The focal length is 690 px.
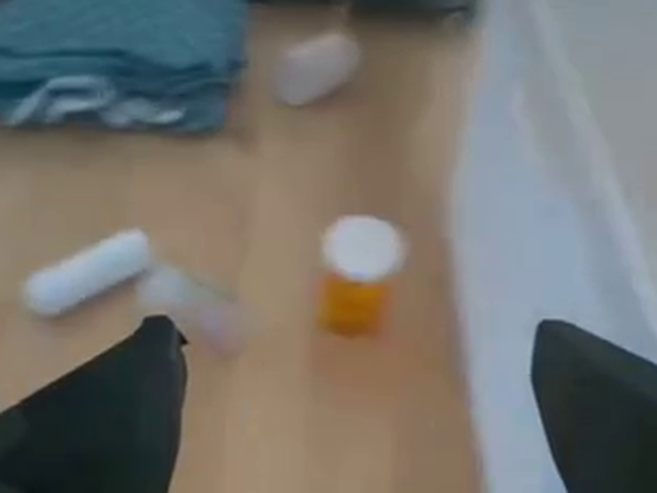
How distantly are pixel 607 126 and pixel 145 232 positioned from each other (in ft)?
1.03

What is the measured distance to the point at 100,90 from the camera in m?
0.50

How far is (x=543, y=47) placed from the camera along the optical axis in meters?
0.27

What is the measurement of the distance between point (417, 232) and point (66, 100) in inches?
10.71

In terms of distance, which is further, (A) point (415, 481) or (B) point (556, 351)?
(A) point (415, 481)

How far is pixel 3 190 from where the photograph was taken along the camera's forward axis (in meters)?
0.48

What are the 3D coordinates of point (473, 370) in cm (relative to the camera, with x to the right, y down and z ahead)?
(8.4, 7.3, 40.8)

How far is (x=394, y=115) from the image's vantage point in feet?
1.85

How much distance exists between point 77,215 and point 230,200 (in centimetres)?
10.5

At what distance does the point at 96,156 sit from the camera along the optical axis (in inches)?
19.97

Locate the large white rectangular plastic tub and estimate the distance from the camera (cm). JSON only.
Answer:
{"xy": [626, 141], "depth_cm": 46.9}

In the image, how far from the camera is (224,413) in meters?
0.38

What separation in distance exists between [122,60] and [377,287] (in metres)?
0.27

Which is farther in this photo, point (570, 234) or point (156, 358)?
point (570, 234)

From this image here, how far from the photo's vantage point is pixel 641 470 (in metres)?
0.08

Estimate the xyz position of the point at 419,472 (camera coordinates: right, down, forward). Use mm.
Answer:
(49, 121, 372)

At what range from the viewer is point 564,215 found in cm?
24.8

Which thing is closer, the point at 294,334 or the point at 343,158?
the point at 294,334
